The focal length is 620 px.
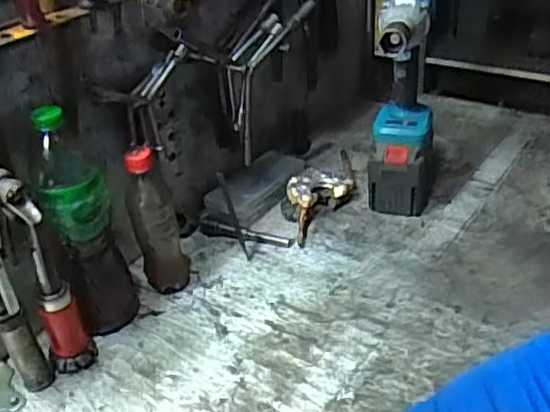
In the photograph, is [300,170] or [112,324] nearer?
[112,324]

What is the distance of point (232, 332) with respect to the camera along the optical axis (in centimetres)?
71.2

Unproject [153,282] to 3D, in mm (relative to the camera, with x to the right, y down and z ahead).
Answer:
(-153, 96, 782)

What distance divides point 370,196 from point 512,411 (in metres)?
0.542

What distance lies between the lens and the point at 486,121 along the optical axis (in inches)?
42.07

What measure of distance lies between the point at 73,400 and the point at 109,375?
44mm

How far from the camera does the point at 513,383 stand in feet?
1.177

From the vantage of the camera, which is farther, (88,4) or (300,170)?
(300,170)

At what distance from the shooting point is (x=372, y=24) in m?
1.152

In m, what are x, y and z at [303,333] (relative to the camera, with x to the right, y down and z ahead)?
(0.032, 0.144, 0.704)

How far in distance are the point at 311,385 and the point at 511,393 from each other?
31.6 centimetres

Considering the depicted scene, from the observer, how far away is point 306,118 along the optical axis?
1.075 meters

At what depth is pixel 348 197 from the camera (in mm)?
900

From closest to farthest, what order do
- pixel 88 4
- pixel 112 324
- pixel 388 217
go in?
pixel 88 4 < pixel 112 324 < pixel 388 217

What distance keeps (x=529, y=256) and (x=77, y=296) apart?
54.3 cm

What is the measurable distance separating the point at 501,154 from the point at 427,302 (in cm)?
36.4

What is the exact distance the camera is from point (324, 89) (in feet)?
3.615

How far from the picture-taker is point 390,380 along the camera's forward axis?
2.095ft

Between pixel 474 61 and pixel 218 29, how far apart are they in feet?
3.960

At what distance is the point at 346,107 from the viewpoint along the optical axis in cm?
116.3

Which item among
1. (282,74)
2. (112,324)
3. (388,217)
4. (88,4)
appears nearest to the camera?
(88,4)

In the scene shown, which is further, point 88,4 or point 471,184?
point 471,184

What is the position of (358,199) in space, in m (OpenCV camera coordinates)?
(0.121, -0.009, 0.904)
